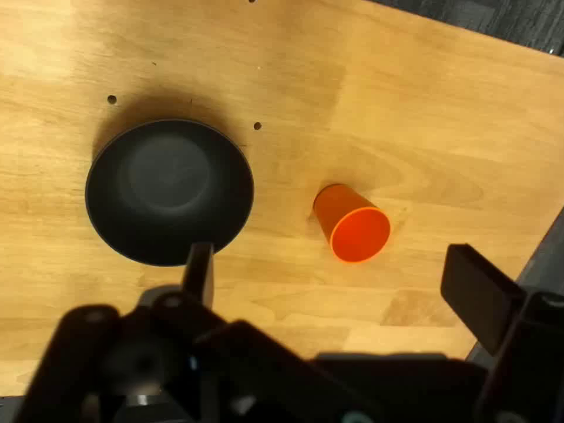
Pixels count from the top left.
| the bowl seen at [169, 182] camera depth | 50 cm |
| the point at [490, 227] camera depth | 68 cm |
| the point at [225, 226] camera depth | 51 cm |
